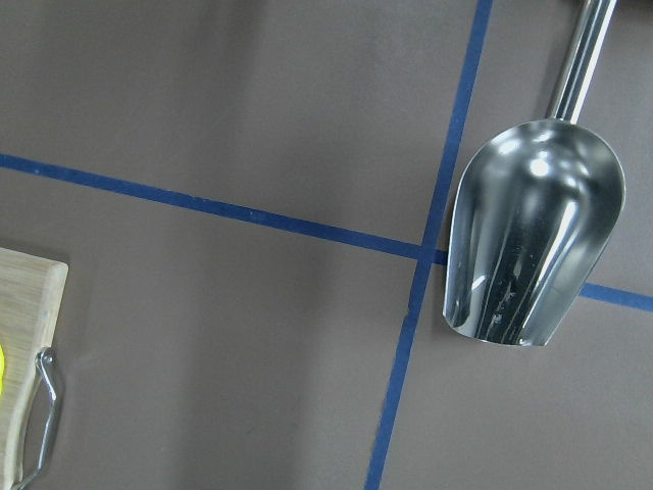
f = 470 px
the spot at pixel column 202, row 273 depth	0.339 metres
nearer to lens (the spot at pixel column 524, row 134 / the spot at pixel column 55, row 63)	the spot at pixel column 524, row 134
distance the spot at pixel column 261, row 133 to the spot at pixel column 628, row 74	0.254 metres
camera-to-spot at pixel column 61, row 425 distance	0.345 metres
camera-to-spot at pixel column 628, row 74 distance	0.318 metres
